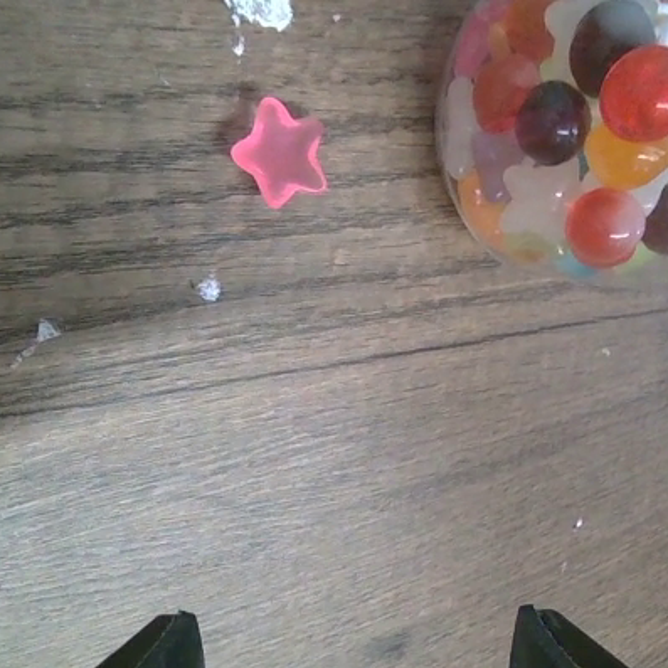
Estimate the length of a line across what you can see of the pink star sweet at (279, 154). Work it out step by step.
Real size ≈ 1.9 cm
Opposite edges: (247, 134), (327, 184)
Apparent size = √((327 − 247)² + (184 − 134)²) = 94 px
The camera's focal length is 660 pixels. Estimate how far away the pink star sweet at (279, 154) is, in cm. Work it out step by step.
Distance from the camera = focal length × real size ÷ apparent size = 660 × 1.9 ÷ 94 = 13.3 cm
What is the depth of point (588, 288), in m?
0.201
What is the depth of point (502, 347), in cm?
18.9
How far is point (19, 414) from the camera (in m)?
0.128
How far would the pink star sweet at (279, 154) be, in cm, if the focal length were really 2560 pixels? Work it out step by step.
Distance from the camera = focal length × real size ÷ apparent size = 2560 × 1.9 ÷ 94 = 51.7 cm
